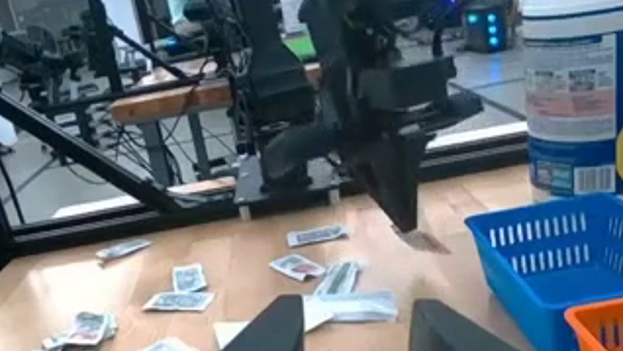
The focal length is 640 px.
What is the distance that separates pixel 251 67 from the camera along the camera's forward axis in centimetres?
71.6

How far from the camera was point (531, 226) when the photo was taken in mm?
494

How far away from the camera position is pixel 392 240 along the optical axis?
0.61 m

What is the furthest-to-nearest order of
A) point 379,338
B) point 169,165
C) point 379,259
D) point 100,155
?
point 169,165
point 100,155
point 379,259
point 379,338

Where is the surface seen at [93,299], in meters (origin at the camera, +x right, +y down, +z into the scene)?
(-0.209, 0.118, 0.596)

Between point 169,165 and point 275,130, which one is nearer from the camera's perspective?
point 275,130

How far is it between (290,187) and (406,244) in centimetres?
19.1

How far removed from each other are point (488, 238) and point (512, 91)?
10.631 feet

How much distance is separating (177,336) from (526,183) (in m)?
0.41

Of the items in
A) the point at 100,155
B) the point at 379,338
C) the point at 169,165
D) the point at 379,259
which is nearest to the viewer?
the point at 379,338

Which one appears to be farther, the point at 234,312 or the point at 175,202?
the point at 175,202

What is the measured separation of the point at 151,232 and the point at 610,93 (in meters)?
0.50

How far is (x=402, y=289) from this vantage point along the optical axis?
507 millimetres

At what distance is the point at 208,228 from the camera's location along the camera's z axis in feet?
2.39

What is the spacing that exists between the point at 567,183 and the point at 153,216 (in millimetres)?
440

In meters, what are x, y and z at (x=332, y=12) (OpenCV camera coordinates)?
(0.016, -0.124, 0.503)

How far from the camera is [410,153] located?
1.670 ft

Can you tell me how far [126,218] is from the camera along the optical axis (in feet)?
2.40

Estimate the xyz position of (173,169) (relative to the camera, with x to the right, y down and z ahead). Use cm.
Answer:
(-32.2, -1.2, 148.2)

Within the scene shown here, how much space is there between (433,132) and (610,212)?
0.15 m

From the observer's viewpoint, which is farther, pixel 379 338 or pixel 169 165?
pixel 169 165

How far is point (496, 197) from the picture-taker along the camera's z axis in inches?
26.24

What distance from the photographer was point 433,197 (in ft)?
2.31
